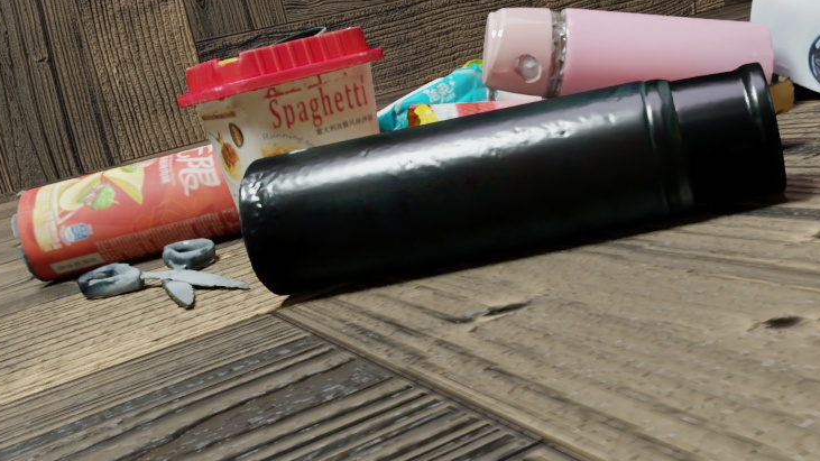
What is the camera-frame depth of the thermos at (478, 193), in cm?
48.7
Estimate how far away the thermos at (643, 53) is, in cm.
73.1
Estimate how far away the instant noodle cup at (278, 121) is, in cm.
65.8
